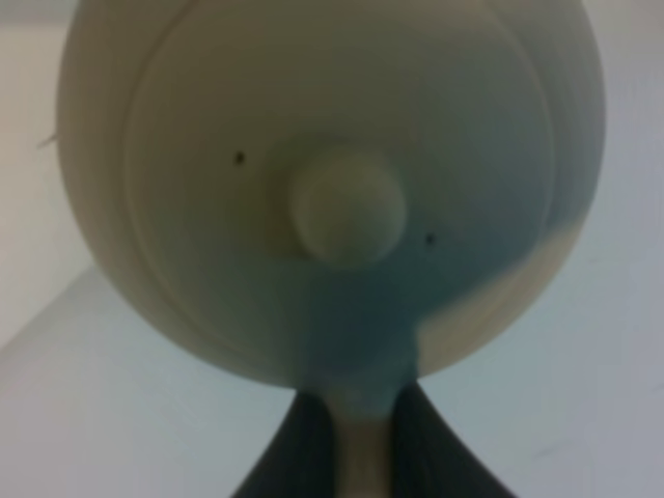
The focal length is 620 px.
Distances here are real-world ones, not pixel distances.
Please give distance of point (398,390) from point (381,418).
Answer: 0.7 cm
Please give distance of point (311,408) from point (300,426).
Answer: 0.6 cm
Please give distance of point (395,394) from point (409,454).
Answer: 1.7 cm
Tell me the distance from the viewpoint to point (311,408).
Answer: 10.4 cm
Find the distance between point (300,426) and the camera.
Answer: 9.8 cm
